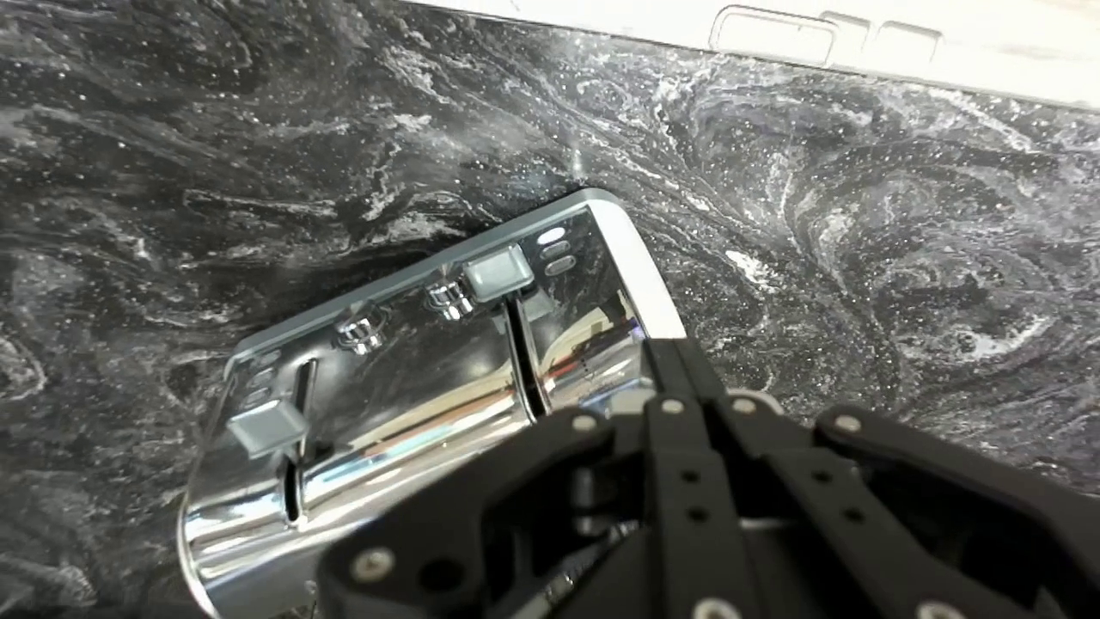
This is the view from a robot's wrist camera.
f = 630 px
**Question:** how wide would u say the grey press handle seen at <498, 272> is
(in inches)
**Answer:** about 1.3 inches

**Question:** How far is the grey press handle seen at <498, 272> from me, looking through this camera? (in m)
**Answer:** about 0.335 meters

